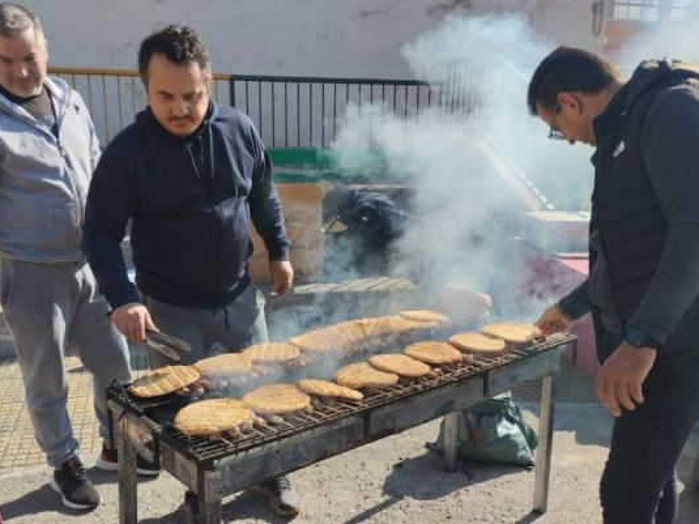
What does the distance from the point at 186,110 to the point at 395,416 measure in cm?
159

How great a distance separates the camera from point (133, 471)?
2.63 m

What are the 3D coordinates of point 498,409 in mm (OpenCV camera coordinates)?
(943, 935, 4046)

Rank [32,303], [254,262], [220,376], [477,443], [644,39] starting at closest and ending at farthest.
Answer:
[220,376], [32,303], [477,443], [254,262], [644,39]

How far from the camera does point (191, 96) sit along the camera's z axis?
2.78 metres

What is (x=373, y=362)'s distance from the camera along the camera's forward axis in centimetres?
290

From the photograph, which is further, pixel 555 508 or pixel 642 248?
pixel 555 508

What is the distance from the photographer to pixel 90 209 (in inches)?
113

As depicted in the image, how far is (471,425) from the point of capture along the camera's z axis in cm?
400

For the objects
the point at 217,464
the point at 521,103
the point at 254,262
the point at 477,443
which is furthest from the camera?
the point at 521,103

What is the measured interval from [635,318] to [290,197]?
5.37m

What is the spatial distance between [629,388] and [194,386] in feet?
5.42

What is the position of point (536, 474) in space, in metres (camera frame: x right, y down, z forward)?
(1.04, 1.19, 3.57)

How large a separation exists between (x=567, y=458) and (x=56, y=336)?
10.5 feet

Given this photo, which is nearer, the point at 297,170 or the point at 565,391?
the point at 565,391

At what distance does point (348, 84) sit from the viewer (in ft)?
36.5

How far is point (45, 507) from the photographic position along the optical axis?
3.52 metres

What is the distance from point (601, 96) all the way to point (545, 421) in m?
1.88

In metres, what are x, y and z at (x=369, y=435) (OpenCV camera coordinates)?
(0.08, 0.69, 2.54)

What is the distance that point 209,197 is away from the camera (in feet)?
9.96

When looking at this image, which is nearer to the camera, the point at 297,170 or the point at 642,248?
the point at 642,248

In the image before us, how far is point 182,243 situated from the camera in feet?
9.92

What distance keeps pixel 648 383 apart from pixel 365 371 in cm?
112
